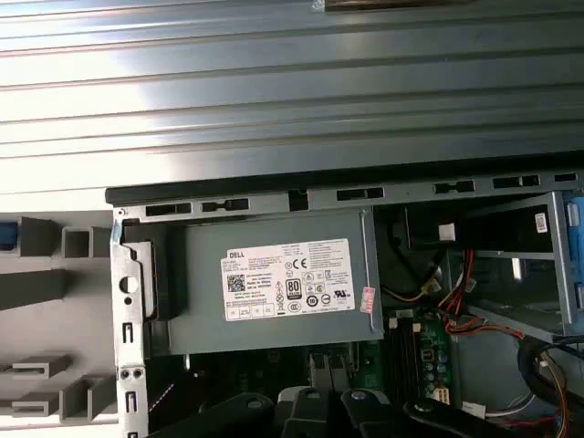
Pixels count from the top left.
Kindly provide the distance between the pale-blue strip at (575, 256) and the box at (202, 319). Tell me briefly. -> The distance is about 224 mm.
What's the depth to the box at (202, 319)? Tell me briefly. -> About 215 mm from the camera.
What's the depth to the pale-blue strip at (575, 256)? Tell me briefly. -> Estimated at 211 mm.
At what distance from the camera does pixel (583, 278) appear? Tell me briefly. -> Pixel (583, 278) sits about 209 mm away.
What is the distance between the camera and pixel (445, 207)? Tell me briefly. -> 219 mm, roughly.
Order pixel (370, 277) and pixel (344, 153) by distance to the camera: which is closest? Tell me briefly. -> Pixel (370, 277) is nearer.
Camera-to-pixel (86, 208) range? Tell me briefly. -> Pixel (86, 208) sits about 381 mm away.
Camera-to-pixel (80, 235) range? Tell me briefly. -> Roughly 349 mm.
